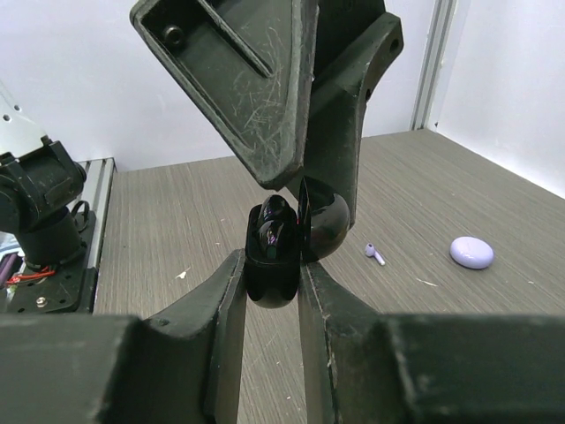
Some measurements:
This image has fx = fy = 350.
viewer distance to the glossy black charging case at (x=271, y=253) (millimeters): 120
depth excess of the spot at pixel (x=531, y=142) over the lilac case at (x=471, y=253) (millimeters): 199
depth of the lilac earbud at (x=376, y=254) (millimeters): 442
